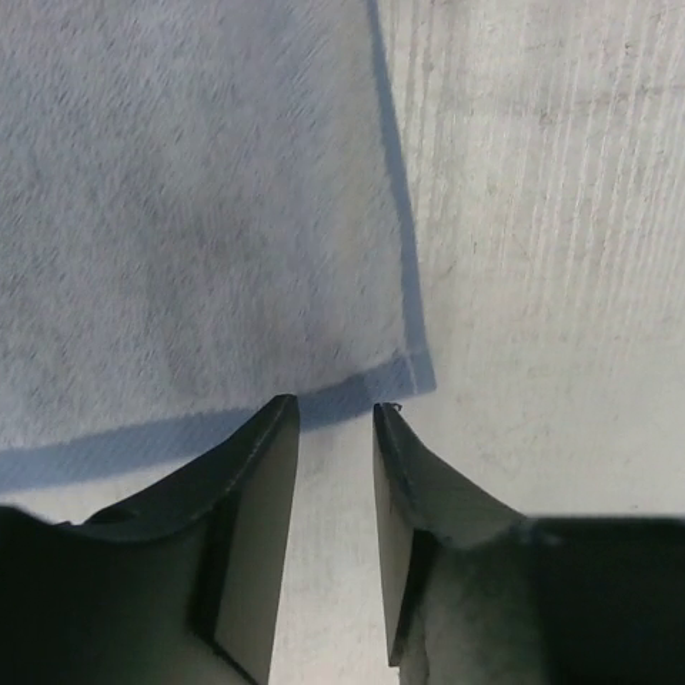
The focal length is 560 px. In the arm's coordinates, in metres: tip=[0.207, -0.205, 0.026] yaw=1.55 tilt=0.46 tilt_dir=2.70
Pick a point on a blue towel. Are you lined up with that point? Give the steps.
Blue towel: at (157, 220)
Where the gripper would land: (326, 386)
Gap right in the image ≈ -0.039 m
Gap up in the image ≈ 0.050 m
Image right, in the arm's axes = (cos(yaw), sin(yaw)) = (cos(1.55), sin(1.55)) = (0.021, 1.000)
Image up, in the arm's axes = (-sin(yaw), cos(yaw)) = (-1.000, 0.021)
Move = gap right × image right + gap up × image up = -0.039 × (0.021, 1.000) + 0.050 × (-1.000, 0.021) = (-0.051, -0.038) m
New position = tip + move = (0.207, -0.205) + (-0.051, -0.038) = (0.156, -0.243) m
Length of the move = √((-0.051)² + (-0.038)²) = 0.064 m
Lined up (within 0.02 m)? 0.064 ≥ 0.02, so no
